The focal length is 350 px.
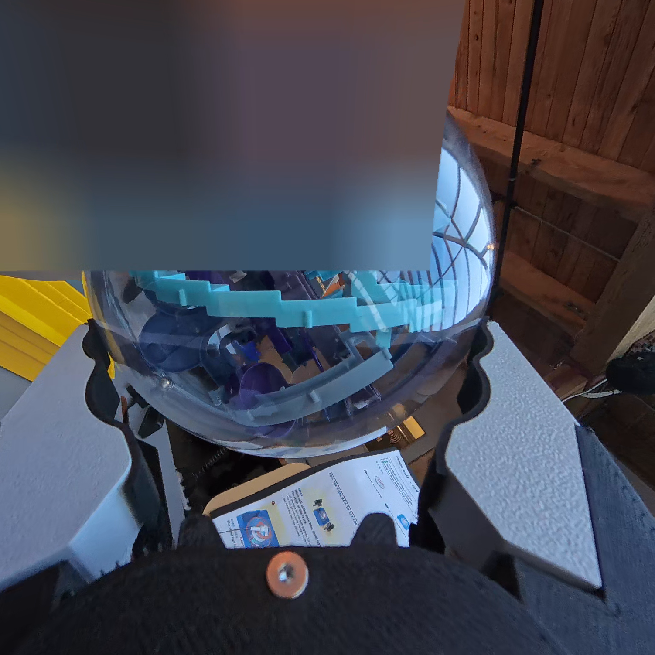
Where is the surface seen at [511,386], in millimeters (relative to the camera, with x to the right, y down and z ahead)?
(46, 15, 94)

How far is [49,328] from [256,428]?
0.848 m

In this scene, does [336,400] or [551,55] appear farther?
[551,55]

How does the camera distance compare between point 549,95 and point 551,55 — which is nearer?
point 551,55

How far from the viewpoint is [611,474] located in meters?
0.074

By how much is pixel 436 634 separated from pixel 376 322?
0.070 metres

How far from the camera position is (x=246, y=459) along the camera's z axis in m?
2.703

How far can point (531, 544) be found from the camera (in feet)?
0.199

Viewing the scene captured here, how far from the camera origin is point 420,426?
474.6 cm

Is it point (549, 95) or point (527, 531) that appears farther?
point (549, 95)

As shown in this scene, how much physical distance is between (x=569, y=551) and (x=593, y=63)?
3.018 meters

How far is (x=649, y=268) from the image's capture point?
197.2 cm

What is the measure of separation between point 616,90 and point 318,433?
2.953 meters

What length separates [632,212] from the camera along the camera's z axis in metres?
2.207

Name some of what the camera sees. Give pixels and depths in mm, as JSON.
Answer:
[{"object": "wooden wall", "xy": [599, 93], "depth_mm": 2270}, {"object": "small steel ball", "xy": [166, 383], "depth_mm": 107}, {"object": "printed sheet", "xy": [328, 510], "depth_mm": 638}, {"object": "maze ball", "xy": [281, 365], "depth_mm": 108}]

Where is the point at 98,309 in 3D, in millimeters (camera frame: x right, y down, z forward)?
(-73, -5, 104)

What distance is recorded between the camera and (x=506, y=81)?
2.705 metres

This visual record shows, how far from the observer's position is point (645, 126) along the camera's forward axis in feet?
7.135
